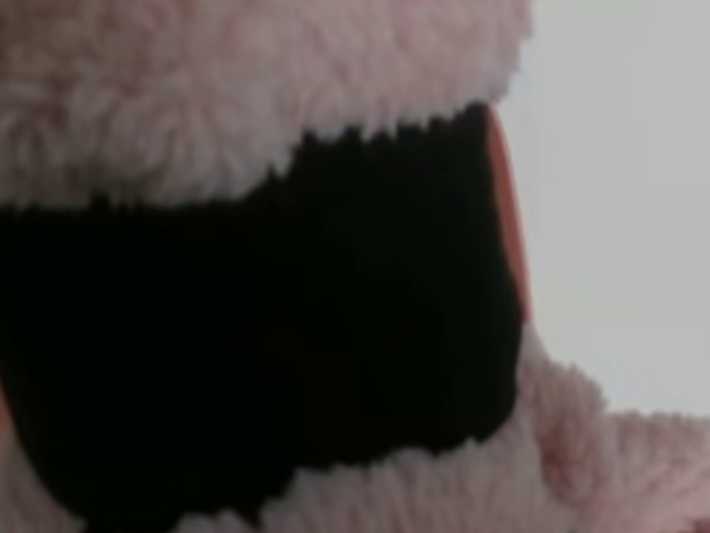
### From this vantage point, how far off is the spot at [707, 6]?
26.3 centimeters from the camera.

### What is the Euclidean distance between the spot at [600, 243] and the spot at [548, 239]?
The distance is about 1.3 centimeters.

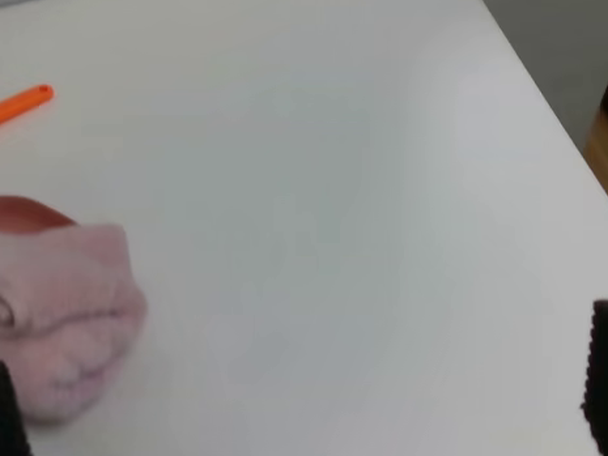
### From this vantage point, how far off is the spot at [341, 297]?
49.1 centimeters from the camera.

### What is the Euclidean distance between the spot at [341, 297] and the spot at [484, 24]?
The distance is about 29.6 centimeters.

